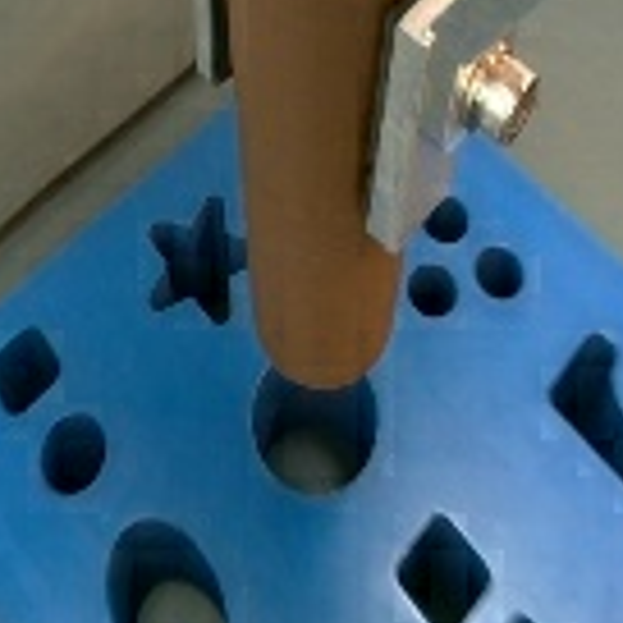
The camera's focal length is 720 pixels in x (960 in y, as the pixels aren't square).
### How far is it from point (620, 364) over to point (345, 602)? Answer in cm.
11.6 cm

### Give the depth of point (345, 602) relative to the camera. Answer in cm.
22.2 cm

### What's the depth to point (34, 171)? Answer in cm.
33.5 cm

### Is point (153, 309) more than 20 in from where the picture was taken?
no

